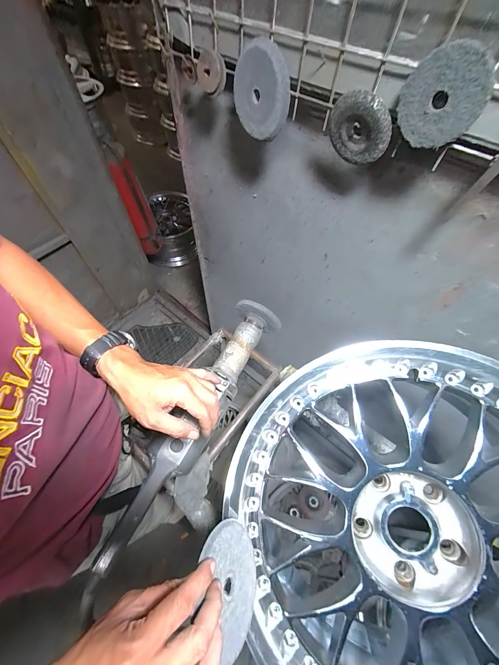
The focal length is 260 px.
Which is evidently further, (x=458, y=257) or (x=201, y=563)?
(x=458, y=257)

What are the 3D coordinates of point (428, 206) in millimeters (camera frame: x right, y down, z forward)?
(272, -191, 395)

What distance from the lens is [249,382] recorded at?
50.60 inches

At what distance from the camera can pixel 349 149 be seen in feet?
1.244

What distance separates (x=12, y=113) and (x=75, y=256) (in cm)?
45.5

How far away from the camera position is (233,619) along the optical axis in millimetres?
288

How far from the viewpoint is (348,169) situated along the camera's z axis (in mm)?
415

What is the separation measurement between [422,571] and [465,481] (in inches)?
5.01

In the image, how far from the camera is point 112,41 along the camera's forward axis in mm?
1711

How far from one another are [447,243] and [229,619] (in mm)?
581

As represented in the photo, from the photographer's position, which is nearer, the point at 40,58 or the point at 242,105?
the point at 242,105

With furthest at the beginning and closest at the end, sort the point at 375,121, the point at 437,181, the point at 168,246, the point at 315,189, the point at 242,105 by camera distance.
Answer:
the point at 168,246 > the point at 315,189 > the point at 242,105 > the point at 437,181 > the point at 375,121

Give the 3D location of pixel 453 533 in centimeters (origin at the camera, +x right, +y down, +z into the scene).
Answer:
(25.8, 25.4, 32.8)

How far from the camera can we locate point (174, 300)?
4.936ft

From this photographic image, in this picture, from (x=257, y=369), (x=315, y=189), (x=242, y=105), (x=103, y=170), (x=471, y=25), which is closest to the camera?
(x=471, y=25)

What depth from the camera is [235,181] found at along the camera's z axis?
60.6cm

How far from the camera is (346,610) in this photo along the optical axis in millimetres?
313

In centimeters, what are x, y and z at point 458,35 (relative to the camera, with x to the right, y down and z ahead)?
(20.0, -28.4, 24.8)

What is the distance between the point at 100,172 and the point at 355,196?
92.1 centimetres

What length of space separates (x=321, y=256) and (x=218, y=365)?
33.8cm

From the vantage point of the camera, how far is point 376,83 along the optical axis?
1.055 feet

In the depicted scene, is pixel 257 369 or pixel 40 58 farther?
pixel 257 369

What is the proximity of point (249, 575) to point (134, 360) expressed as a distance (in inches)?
12.33
